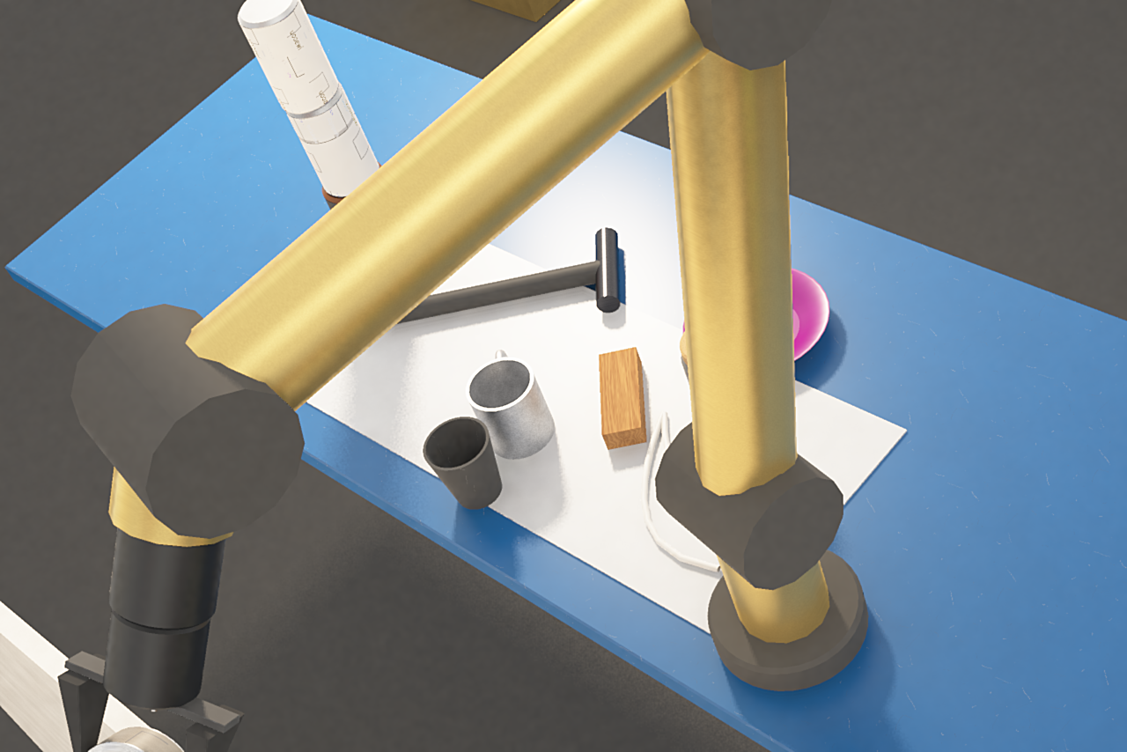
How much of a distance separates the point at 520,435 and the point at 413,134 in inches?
23.78

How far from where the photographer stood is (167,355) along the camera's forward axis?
43.78 inches

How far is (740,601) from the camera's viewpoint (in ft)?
5.071

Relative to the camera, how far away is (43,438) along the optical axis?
3396 millimetres

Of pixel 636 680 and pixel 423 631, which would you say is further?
pixel 423 631

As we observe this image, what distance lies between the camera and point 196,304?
2.172m

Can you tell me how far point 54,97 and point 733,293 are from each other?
10.646 ft

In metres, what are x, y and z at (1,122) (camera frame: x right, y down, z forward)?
(-1.316, -0.593, 4.194)

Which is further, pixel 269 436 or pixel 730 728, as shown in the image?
pixel 730 728

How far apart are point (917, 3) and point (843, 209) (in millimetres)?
586

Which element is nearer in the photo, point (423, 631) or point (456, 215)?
point (456, 215)

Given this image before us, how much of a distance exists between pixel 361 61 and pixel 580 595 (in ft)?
3.272

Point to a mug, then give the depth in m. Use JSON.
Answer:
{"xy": [515, 420], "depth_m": 1.808}

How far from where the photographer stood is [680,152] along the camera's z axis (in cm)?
124.7

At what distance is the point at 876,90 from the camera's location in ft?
11.144

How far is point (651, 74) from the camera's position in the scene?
45.01 inches

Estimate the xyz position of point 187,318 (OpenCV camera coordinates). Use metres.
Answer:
(-0.243, -0.037, 1.160)

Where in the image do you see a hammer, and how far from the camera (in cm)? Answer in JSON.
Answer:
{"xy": [537, 284], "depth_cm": 198.9}

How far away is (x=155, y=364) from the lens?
1.110 meters
